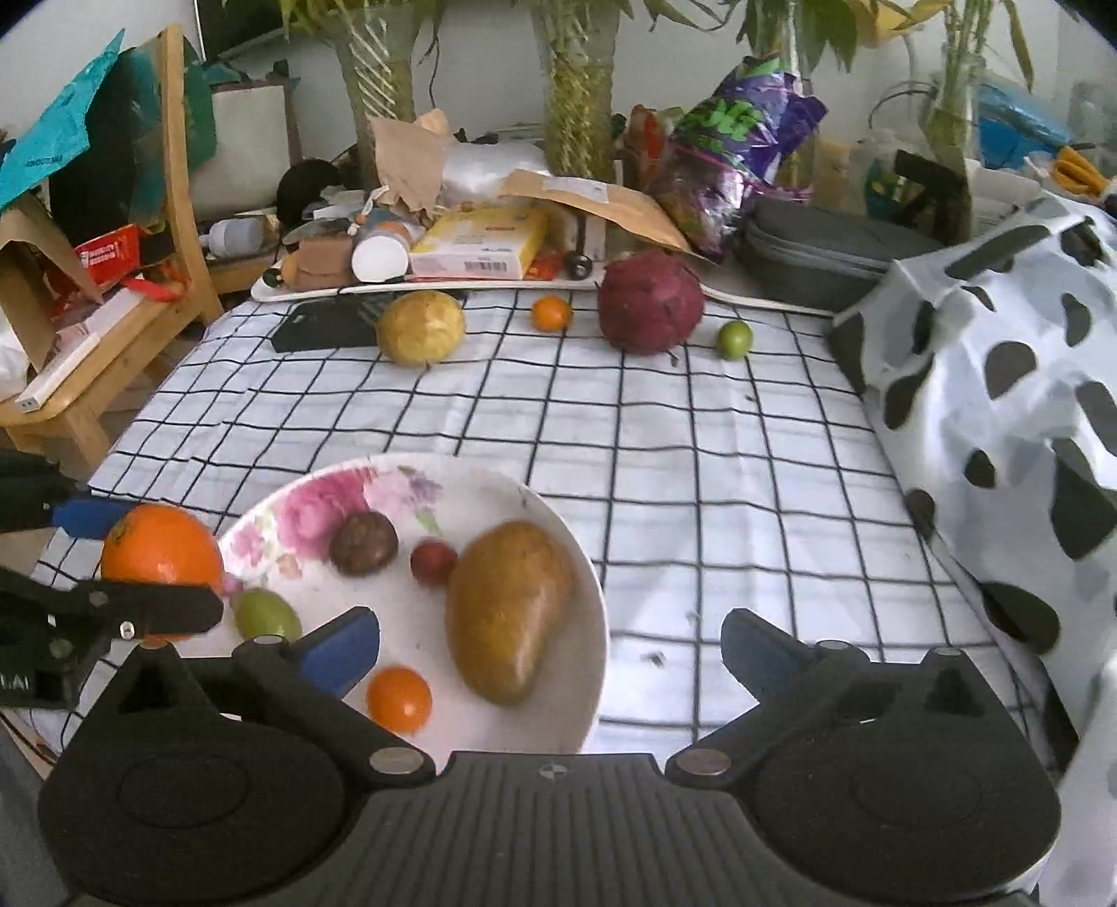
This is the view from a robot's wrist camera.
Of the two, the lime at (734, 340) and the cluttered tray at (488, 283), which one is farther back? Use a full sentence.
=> For the lime at (734, 340) versus the cluttered tray at (488, 283), the deeper object is the cluttered tray.
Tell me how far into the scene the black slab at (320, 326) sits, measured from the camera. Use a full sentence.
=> The camera sees the black slab at (320, 326) at a depth of 405 millimetres.
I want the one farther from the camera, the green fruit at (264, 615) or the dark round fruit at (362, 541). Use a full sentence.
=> Of the two, the green fruit at (264, 615) and the dark round fruit at (362, 541), the farther is the dark round fruit.
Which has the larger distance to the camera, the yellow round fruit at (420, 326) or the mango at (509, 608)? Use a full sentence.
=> In this photo, of the yellow round fruit at (420, 326) and the mango at (509, 608), the more distant one is the yellow round fruit.
